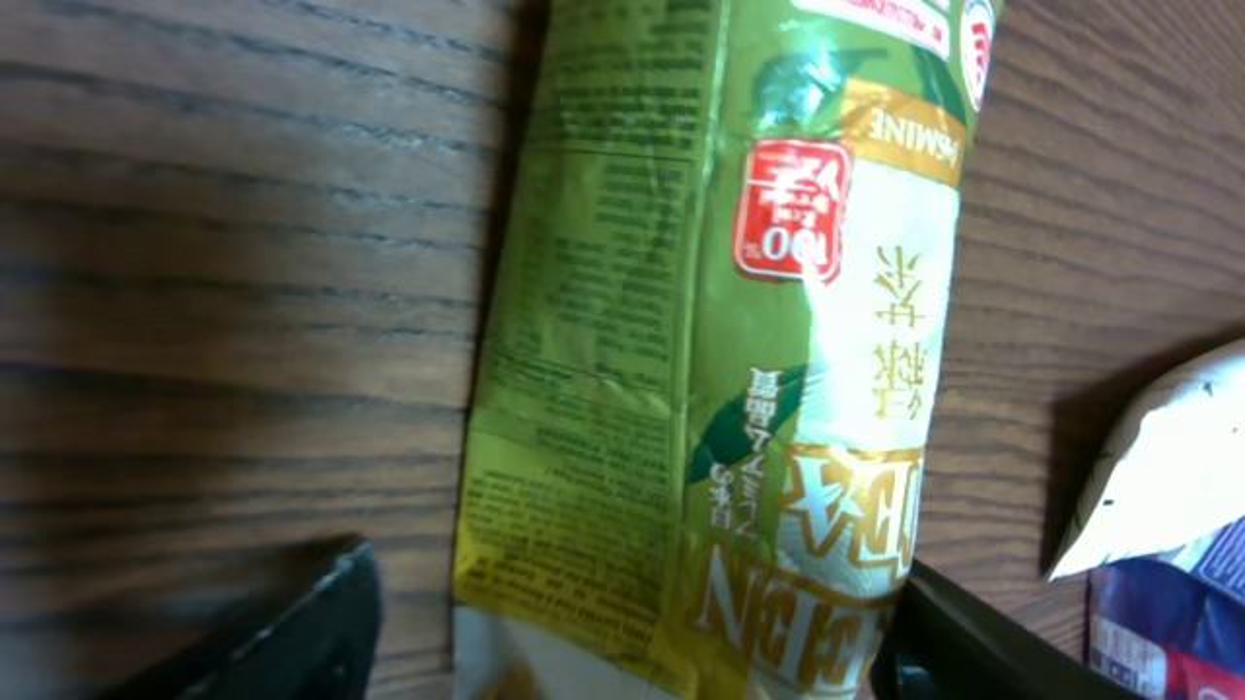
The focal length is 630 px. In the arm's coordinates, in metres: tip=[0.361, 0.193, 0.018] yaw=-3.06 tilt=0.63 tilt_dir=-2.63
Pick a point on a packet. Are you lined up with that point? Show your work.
Packet: at (711, 358)
Going straight down, the gripper lands at: (615, 578)
Error right in the picture ~ 0.003 m
Error up in the picture ~ 0.037 m
Picture right, in the arm's axes = (cos(yaw), sin(yaw)) = (cos(-3.06), sin(-3.06)) = (-0.997, -0.082)
Picture up, in the arm's axes = (-sin(yaw), cos(yaw)) = (0.082, -0.997)
Move = error right * picture right + error up * picture up = 0.003 * (-0.997, -0.082) + 0.037 * (0.082, -0.997) = (0.000, -0.037) m
New position = tip + move = (0.361, 0.193) + (0.000, -0.037) = (0.361, 0.156) m
Length of the move = sqrt(0.000**2 + (-0.037)**2) = 0.037 m
Lined up (within 0.02 m)? 0.037 >= 0.02, so no
